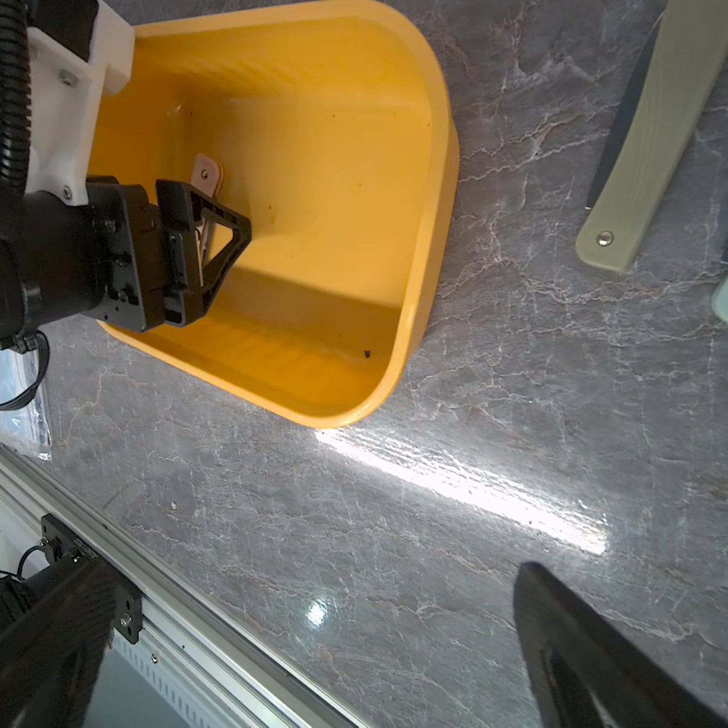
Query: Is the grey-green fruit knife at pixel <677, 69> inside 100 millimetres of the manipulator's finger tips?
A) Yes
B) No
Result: B
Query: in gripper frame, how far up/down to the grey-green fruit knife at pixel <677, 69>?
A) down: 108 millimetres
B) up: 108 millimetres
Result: B
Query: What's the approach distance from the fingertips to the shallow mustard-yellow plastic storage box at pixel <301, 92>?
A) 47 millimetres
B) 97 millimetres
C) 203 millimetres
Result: C
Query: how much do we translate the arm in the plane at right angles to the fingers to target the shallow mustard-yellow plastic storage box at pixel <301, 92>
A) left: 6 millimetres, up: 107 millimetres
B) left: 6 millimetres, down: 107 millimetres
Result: A
